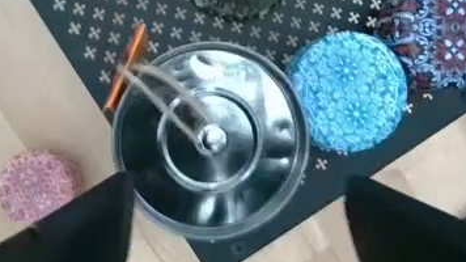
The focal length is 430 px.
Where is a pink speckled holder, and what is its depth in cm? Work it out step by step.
Pixel: (39, 181)
Edges: (0, 204), (69, 162)
Span in the image = sqrt((69 - 0)^2 + (204 - 162)^2) = 81 px
Real span: about 6.4 cm
Distance = focal length * real span / span in the image = 430 * 6.4 / 81 = 34.0 cm
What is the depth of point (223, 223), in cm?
16.4
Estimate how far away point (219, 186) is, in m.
0.16
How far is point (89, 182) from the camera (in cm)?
38.1
